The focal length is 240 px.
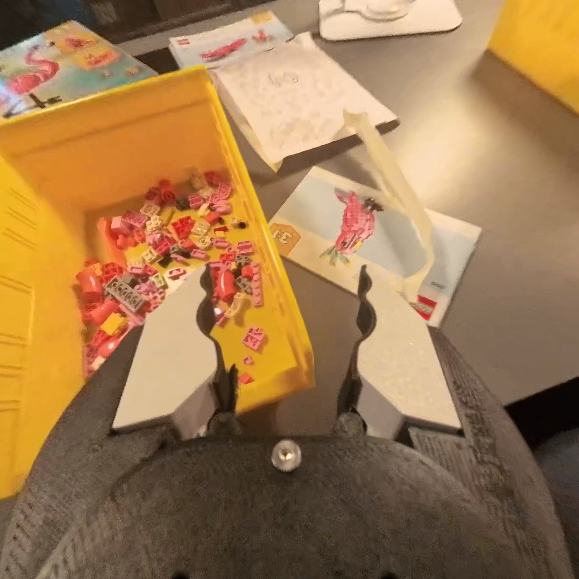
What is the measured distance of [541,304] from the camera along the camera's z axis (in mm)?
216

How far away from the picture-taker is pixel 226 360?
0.218m

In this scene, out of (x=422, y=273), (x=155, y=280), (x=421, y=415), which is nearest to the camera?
(x=421, y=415)

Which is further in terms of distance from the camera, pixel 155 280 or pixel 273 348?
pixel 155 280

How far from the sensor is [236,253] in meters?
0.263

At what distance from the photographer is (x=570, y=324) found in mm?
208

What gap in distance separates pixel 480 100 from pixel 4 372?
569mm

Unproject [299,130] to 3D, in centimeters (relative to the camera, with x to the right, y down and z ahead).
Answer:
(1.2, -19.5, 30.0)

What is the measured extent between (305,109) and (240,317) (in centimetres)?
27.3

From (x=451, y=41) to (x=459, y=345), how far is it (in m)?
0.484

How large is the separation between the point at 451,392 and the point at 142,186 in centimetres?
35.7

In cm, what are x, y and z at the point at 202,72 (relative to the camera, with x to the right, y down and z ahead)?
(-8.2, -20.2, 22.8)

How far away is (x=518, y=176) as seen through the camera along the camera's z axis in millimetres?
273

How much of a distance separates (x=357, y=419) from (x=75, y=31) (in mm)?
621

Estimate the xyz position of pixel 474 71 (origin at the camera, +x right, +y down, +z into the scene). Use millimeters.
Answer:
(265, -311, 352)

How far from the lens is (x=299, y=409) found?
0.654 feet

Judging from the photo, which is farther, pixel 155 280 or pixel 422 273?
pixel 155 280

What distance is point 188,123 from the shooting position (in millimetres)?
259

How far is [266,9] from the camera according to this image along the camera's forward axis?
477 millimetres

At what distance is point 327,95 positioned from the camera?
1.068 feet

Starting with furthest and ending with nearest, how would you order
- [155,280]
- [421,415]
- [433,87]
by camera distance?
[433,87] > [155,280] > [421,415]

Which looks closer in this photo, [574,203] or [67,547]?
[67,547]

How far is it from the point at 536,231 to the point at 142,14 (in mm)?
3177
